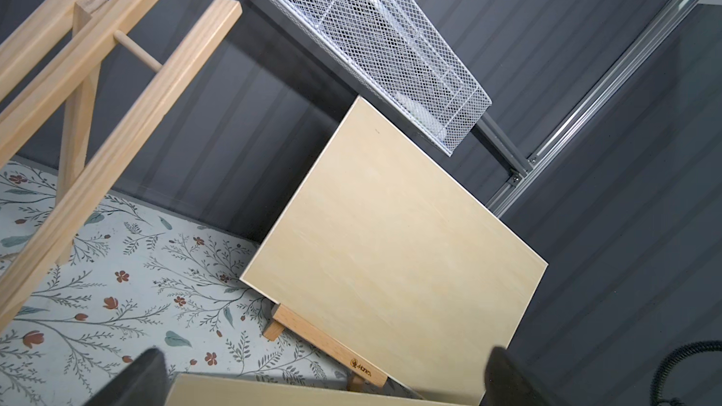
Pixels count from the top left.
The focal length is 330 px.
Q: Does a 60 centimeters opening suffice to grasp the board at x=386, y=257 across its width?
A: yes
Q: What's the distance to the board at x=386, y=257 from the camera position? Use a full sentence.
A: Looking through the camera, the board at x=386, y=257 is about 49.3 centimeters away.
